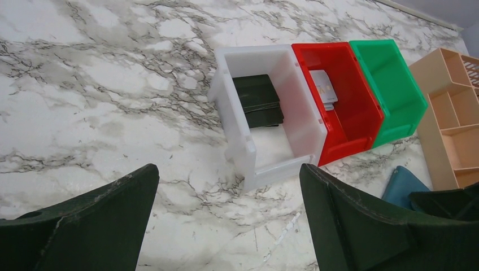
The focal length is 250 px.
To move the card holder @ (x=402, y=186) away from the middle of the image, do I slide it left or right?

Right.

With columns numbered from the left edge, is the column shift that would bring the green bin @ (x=395, y=96) to the centre positive or negative?

Negative.

